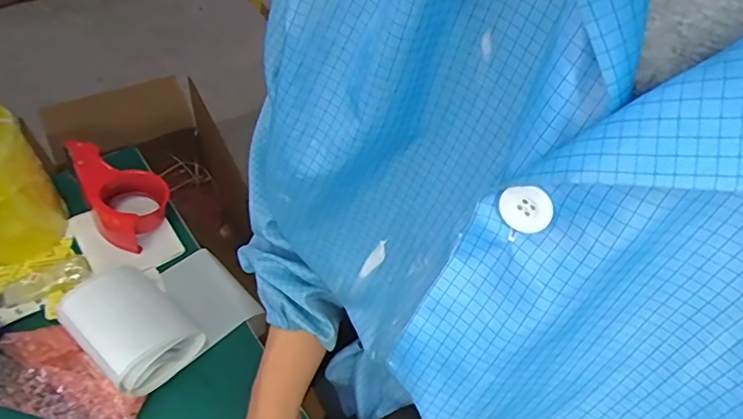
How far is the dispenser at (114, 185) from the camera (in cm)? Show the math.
Edge pixels: (64, 145), (170, 197)
Real span ≈ 14.8 cm
Span in the image = √((170 − 64)² + (197 − 145)²) = 118 px
Focal length ≈ 550 px
Distance = focal length × real span ÷ span in the image = 550 × 14.8 ÷ 118 = 69.0 cm
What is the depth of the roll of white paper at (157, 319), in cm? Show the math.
Edge pixels: (88, 355), (218, 261)
Real span ≈ 17.5 cm
Span in the image = √((218 − 88)² + (355 − 261)²) = 160 px
Distance = focal length × real span ÷ span in the image = 550 × 17.5 ÷ 160 = 60.2 cm
